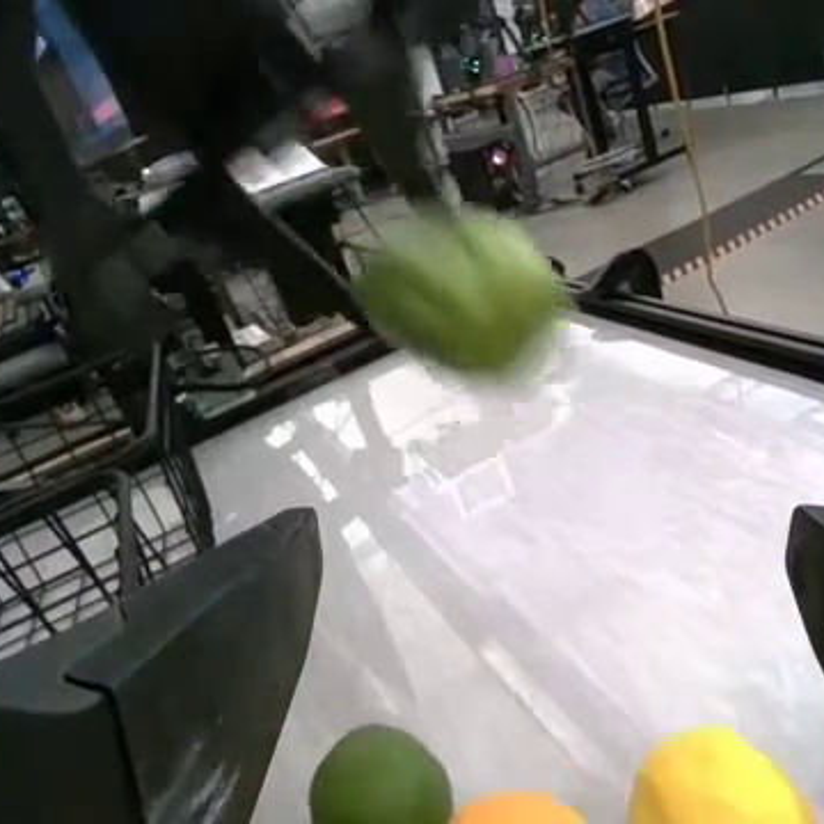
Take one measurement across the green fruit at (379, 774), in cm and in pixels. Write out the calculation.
Real size ≈ 4.4 cm
Edges: (314, 774), (445, 774)
Size in the image = 445 - 314 = 131 px
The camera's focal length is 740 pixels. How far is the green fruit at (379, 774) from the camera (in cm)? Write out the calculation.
Distance = focal length · real size / size in the image = 740 · 4.4 / 131 = 24.9 cm
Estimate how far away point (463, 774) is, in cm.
27.9
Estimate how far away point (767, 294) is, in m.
2.873
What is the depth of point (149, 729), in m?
0.063
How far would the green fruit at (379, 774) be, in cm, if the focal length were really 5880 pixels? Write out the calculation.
Distance = focal length · real size / size in the image = 5880 · 4.4 / 131 = 197.5 cm
